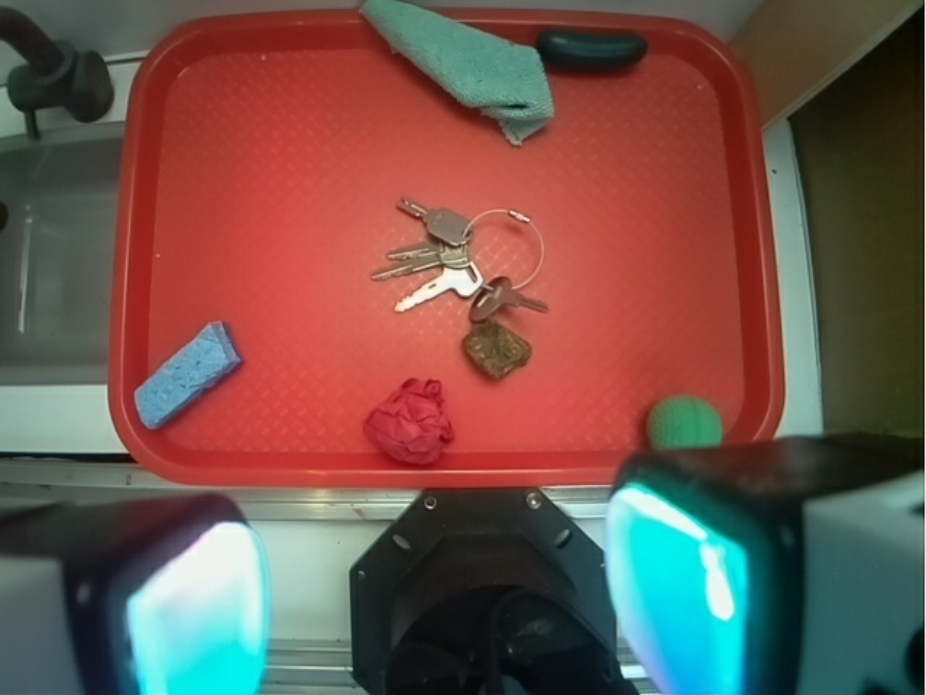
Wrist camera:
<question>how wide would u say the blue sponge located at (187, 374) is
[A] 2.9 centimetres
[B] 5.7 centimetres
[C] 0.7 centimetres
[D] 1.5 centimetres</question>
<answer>A</answer>
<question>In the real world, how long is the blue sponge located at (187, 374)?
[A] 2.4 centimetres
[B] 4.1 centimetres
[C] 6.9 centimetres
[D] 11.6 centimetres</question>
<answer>C</answer>
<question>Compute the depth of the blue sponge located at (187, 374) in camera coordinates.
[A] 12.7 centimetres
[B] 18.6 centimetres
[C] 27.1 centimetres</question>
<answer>C</answer>
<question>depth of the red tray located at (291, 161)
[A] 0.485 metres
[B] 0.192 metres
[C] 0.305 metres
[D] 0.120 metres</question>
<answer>C</answer>
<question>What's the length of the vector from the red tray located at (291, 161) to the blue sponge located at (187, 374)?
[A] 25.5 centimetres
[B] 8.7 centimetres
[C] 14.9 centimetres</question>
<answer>C</answer>
